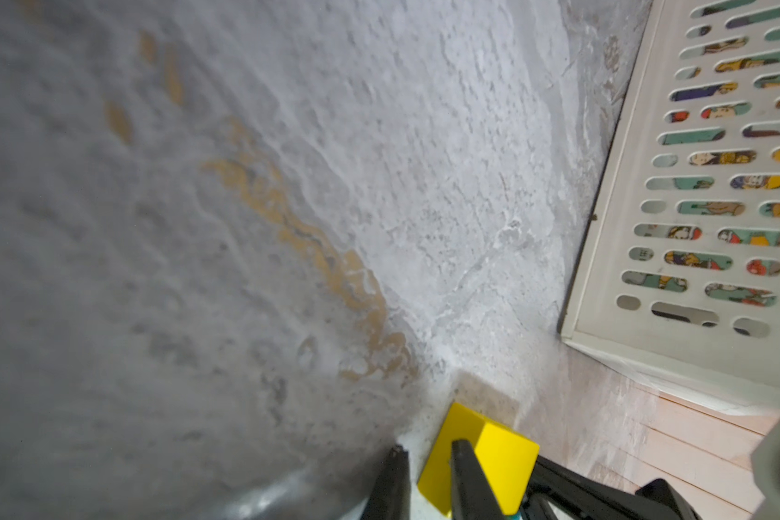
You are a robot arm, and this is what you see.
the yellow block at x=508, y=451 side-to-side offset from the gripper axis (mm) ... right: 29
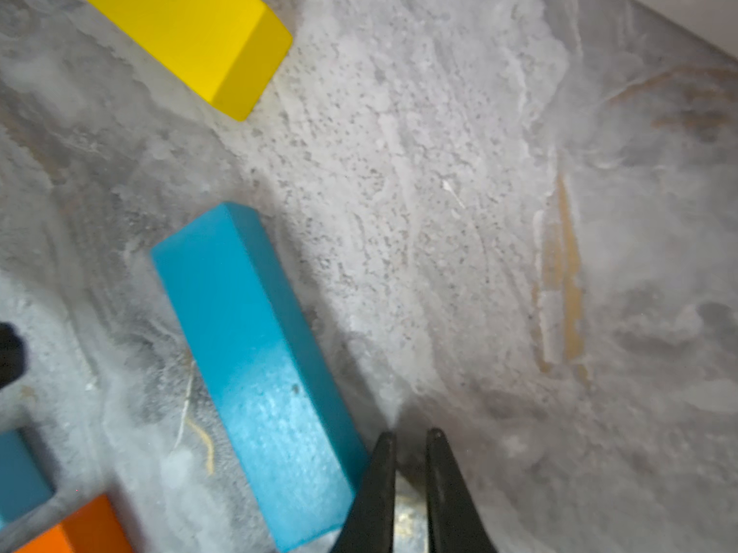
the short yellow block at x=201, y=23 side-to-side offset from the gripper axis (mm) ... left: 60
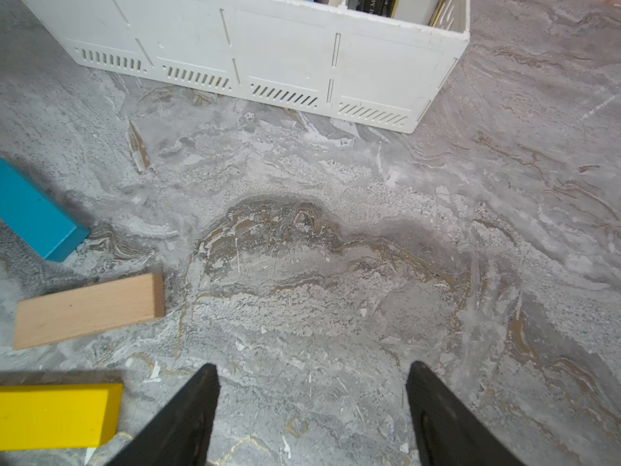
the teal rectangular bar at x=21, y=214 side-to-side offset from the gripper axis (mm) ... left: 226
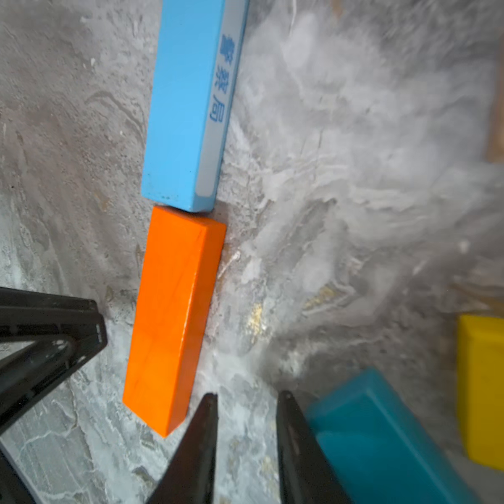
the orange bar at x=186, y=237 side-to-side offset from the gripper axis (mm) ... left: 24
